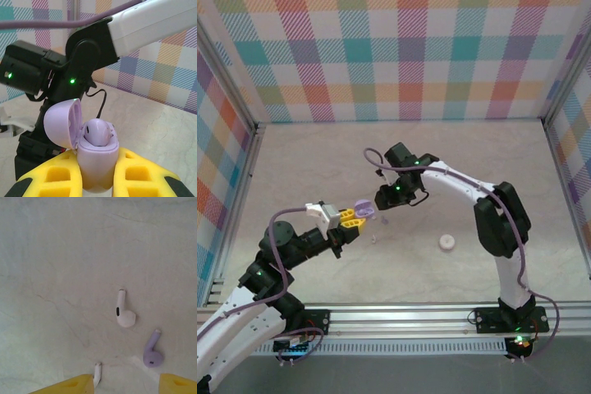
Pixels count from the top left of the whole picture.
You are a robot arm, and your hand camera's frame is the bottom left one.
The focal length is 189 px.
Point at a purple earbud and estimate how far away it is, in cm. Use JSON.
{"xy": [152, 353], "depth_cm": 16.0}
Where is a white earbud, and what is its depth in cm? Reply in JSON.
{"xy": [125, 315], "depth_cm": 16.1}
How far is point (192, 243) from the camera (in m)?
0.141
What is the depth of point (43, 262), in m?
0.207
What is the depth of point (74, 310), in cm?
19.8
